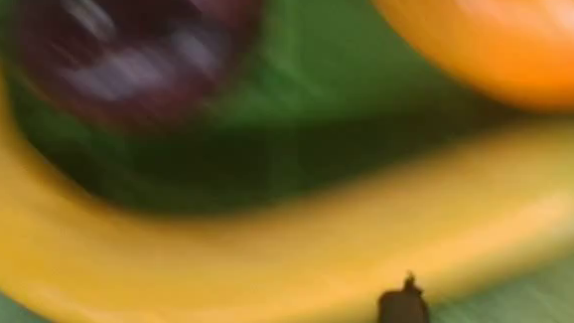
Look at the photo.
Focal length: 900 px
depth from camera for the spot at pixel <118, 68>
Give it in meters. Around 0.205 m.
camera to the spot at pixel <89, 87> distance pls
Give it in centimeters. 20.7 cm, roughly.
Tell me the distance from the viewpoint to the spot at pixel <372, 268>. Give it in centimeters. That's 20.9 cm.
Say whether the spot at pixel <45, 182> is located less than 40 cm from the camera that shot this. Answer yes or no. Yes
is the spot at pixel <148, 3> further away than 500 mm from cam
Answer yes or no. No
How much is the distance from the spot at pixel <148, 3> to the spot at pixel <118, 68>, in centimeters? The distance is about 1.6 cm.
